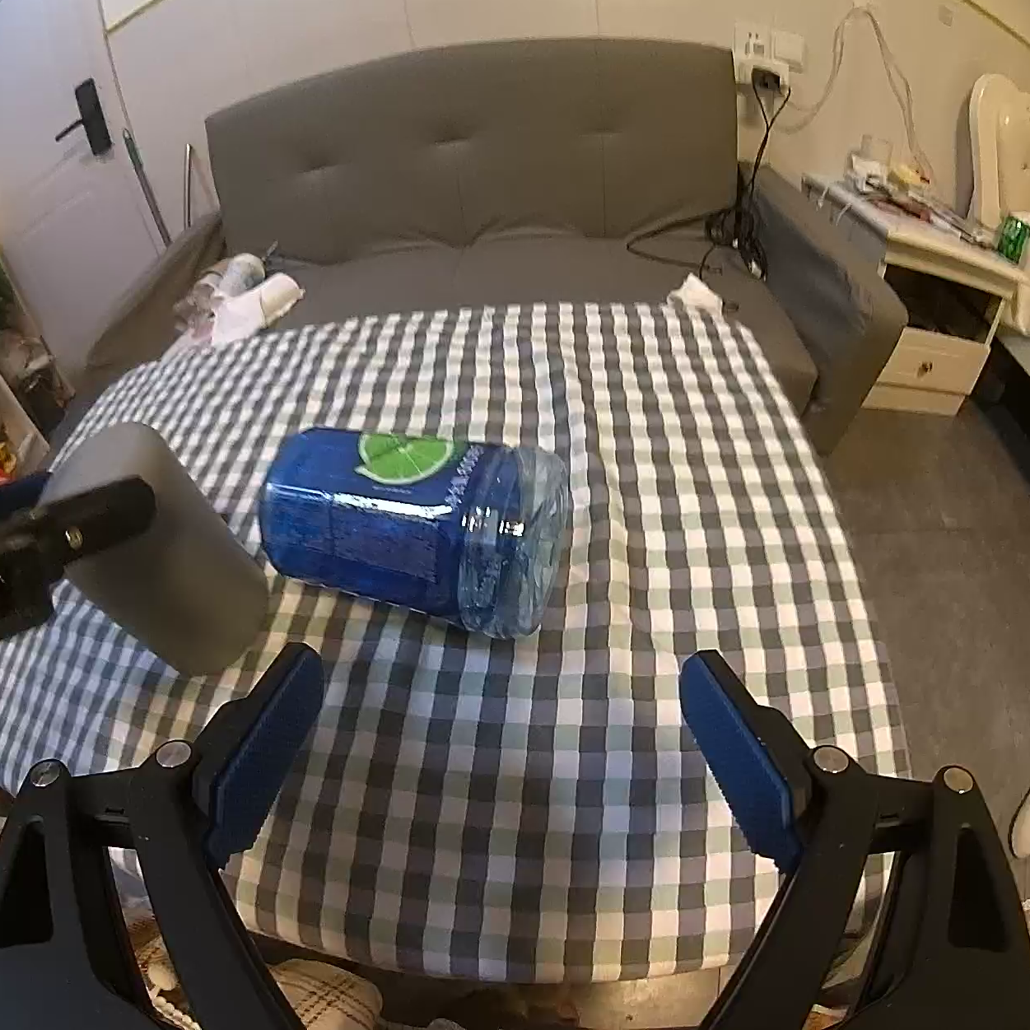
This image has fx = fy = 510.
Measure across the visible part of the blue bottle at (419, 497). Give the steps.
Physical size ≈ 6.2 cm
Opposite edges: (390, 604), (436, 436)
Apparent size = sqrt((436 - 390)^2 + (604 - 436)^2) = 174 px
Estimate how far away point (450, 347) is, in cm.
32.3
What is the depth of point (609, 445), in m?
0.26
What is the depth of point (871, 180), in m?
0.69
